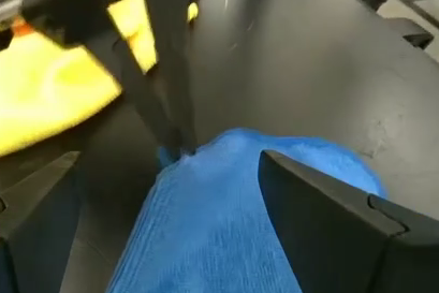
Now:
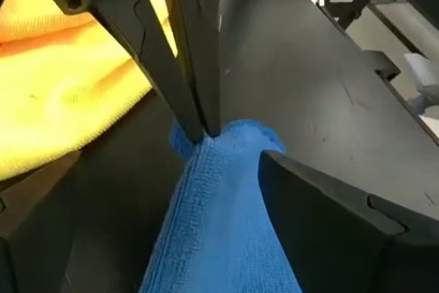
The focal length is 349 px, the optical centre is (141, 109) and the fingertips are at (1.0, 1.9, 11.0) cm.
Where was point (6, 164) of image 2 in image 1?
[5, 142]
